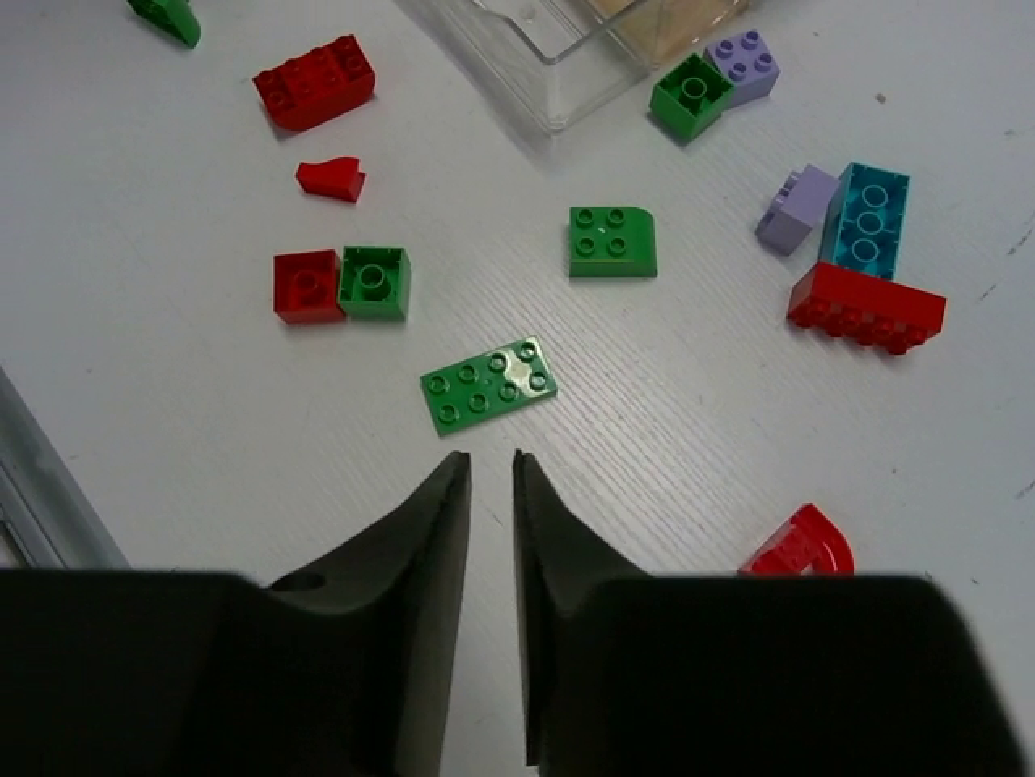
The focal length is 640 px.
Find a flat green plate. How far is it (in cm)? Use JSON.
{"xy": [489, 386], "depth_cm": 32.3}
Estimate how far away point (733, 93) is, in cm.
35.0
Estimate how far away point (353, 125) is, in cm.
36.9
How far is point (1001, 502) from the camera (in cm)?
31.0
